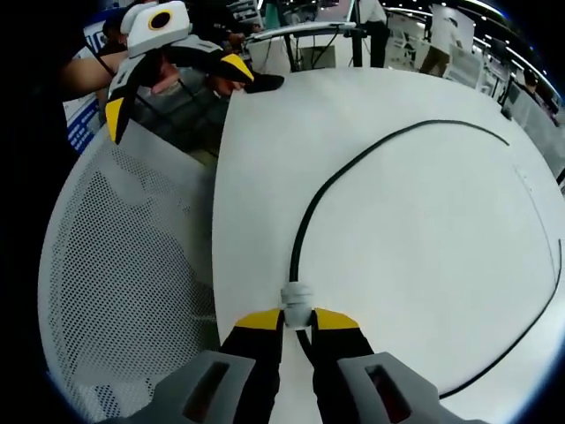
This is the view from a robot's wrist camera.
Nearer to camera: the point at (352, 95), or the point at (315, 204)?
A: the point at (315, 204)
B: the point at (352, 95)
A: the point at (315, 204)
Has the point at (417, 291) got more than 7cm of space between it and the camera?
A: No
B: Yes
B: Yes
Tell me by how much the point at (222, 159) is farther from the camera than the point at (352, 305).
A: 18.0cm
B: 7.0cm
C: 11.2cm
C: 11.2cm
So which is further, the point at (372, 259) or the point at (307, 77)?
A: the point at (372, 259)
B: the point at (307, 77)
B: the point at (307, 77)
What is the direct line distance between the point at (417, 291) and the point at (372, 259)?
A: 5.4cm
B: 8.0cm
A: 5.4cm
